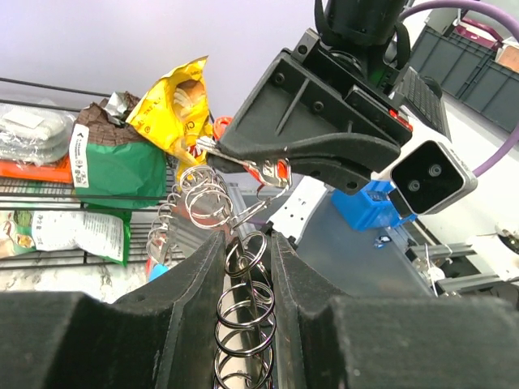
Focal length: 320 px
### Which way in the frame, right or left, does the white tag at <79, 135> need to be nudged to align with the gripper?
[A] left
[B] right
B

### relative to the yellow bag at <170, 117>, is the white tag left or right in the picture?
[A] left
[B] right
A

